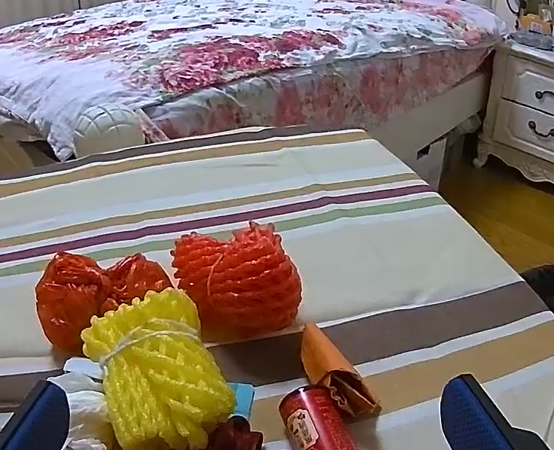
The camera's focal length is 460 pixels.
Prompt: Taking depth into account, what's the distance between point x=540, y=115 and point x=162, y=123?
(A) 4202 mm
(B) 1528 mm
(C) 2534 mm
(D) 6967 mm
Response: B

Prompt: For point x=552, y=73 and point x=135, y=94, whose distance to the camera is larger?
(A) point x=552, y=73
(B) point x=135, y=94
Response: A

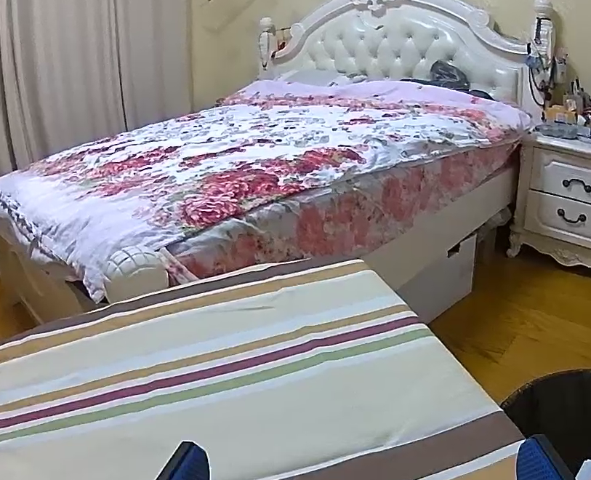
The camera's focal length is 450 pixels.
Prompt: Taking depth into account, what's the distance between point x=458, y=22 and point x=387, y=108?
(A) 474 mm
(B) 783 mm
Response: B

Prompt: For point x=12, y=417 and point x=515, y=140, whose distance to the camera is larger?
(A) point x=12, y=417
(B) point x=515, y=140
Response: B

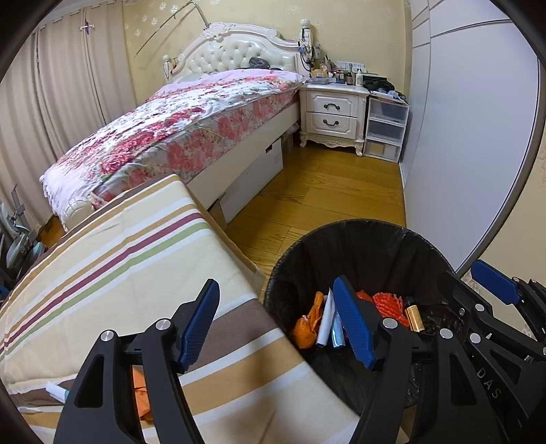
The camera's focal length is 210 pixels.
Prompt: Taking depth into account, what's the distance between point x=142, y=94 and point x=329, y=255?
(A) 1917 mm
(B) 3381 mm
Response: B

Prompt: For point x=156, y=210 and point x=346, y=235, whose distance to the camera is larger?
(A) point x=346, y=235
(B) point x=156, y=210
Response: A

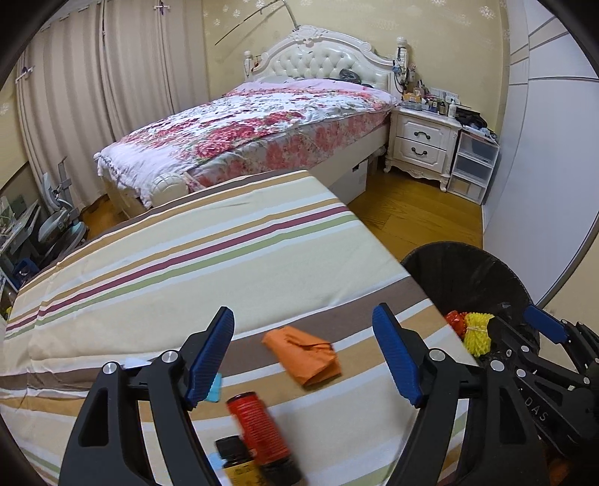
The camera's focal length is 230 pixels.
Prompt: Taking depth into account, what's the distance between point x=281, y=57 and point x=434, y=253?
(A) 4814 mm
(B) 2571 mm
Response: B

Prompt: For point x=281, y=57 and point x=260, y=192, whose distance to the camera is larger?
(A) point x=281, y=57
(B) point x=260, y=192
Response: A

